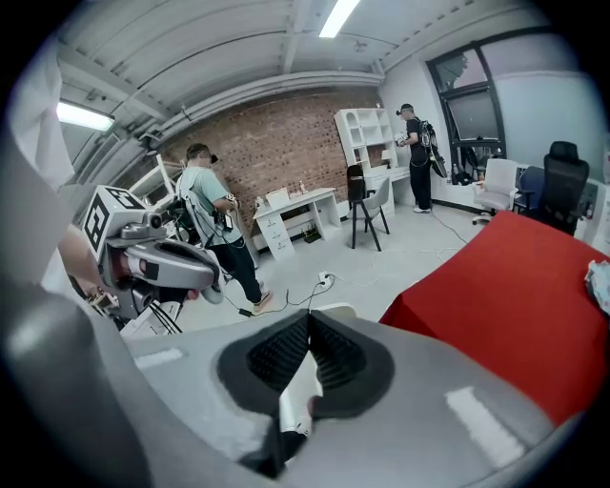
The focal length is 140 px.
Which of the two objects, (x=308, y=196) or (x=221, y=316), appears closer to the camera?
(x=221, y=316)

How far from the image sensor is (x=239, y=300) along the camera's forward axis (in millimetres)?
1539

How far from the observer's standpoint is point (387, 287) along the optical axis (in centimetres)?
111.8

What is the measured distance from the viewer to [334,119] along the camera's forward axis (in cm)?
209.8

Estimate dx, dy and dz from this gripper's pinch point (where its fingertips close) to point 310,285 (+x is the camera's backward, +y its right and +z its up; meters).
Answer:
(-1.350, 0.042, -0.412)

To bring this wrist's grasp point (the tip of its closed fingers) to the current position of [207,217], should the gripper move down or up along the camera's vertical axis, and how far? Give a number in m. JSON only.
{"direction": "up", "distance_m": 0.216}

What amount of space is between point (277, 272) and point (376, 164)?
8.917 feet

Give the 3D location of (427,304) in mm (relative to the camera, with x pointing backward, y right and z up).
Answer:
(-180, 193, -102)

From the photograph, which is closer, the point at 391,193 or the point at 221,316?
the point at 221,316

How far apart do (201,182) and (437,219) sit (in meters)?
2.81

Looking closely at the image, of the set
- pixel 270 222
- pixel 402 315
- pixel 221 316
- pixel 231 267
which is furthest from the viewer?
pixel 270 222

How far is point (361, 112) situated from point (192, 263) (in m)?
3.04

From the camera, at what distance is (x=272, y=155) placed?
211.1cm

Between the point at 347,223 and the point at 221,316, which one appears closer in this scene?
the point at 221,316

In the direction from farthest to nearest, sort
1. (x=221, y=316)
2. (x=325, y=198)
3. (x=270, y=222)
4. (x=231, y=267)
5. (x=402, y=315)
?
1. (x=325, y=198)
2. (x=270, y=222)
3. (x=221, y=316)
4. (x=231, y=267)
5. (x=402, y=315)

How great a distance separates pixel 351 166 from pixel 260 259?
2196mm

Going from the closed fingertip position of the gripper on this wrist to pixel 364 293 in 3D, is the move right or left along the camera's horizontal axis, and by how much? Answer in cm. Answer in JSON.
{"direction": "right", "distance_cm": 50.2}

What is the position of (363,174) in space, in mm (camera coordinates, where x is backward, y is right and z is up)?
(-2229, 959, 1113)

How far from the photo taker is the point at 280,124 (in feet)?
6.42

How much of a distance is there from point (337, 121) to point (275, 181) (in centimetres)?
150.2

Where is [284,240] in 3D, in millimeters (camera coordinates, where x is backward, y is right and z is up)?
(-2082, -326, 0)

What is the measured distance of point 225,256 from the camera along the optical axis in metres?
1.06

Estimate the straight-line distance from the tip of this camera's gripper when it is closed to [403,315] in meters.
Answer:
0.21

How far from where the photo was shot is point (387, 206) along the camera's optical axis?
219.1cm

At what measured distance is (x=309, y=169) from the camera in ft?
7.62

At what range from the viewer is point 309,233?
2.57m

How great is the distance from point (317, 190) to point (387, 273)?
168.2 cm
